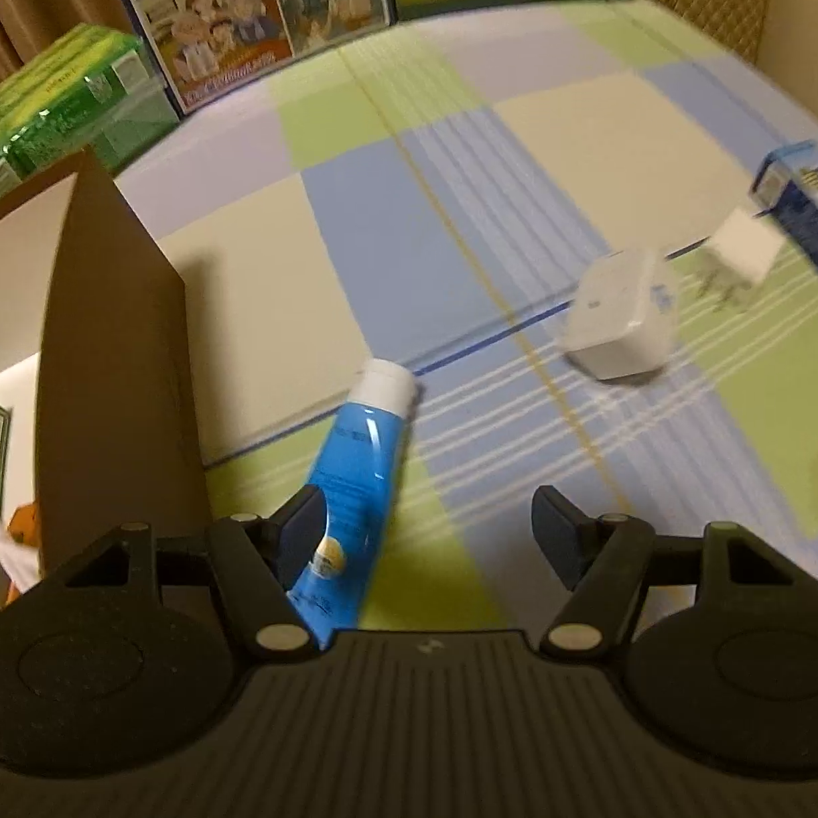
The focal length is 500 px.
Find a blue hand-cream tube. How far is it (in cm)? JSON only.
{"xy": [355, 468], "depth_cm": 20.7}
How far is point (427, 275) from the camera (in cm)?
26.7
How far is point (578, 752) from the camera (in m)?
0.040
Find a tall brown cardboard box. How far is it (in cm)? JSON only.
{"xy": [57, 268], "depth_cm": 14.0}
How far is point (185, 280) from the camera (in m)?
0.283
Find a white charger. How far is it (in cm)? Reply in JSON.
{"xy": [623, 311], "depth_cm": 19.9}
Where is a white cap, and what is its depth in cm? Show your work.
Location: (384, 386)
Endpoints: (357, 378), (416, 396)
Size in the image = sqrt((416 - 357)^2 + (396 - 378)^2) = 62 px
Physical size ≈ 2.7 cm
Depth = focal length * physical size / size in the image = 500 * 2.7 / 62 = 21.8 cm
